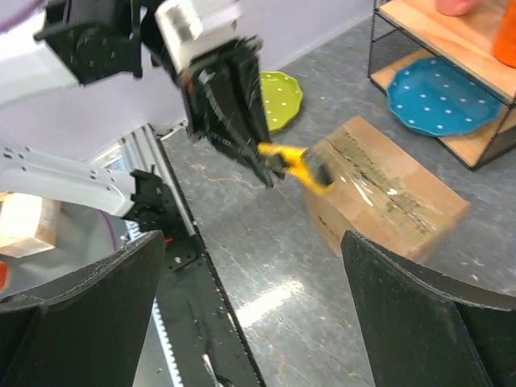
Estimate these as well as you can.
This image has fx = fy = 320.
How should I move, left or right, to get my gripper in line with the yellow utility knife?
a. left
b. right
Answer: b
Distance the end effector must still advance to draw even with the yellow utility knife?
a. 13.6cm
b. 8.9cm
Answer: b
